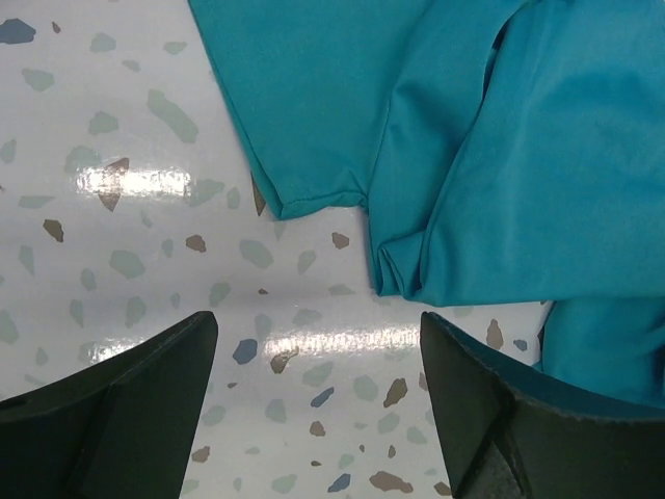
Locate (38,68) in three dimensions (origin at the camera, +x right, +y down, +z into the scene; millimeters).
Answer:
(-143, -88, 191)

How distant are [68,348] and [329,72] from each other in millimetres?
199

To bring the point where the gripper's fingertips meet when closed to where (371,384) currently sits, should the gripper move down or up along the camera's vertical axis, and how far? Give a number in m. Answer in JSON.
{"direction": "down", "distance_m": 0.055}

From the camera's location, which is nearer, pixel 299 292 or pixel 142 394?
pixel 142 394

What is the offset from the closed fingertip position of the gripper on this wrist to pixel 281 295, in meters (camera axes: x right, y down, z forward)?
(-0.025, 0.000, 0.080)

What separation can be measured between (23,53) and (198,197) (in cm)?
10.2

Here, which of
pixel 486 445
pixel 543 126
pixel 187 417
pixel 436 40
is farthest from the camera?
pixel 543 126

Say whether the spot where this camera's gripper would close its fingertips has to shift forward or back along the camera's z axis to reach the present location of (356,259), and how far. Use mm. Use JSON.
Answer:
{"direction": "forward", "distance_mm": 88}

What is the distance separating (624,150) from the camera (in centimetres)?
23.6

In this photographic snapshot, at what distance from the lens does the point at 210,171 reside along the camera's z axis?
0.699ft

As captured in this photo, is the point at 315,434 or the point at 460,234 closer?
the point at 460,234

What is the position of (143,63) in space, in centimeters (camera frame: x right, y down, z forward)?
(-9.8, -9.5, 20.1)

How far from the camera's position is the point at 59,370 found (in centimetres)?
20.6

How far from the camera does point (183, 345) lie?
11.5cm

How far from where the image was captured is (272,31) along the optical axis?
0.211 meters

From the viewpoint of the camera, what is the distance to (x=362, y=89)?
0.719 ft

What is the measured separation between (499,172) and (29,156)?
0.236m

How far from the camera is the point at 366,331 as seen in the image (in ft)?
0.792

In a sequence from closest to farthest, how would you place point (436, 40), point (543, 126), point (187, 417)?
point (187, 417), point (436, 40), point (543, 126)

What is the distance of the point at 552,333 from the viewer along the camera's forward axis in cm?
26.1

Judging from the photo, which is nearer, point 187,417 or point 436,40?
point 187,417

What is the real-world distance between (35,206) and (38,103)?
4.9 cm

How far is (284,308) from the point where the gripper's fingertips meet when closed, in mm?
85

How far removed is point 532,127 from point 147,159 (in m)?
0.206

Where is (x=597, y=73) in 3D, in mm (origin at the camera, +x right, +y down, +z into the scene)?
(148, -103, 229)

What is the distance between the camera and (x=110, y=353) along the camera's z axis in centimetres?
21.1

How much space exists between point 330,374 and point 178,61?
0.189 m
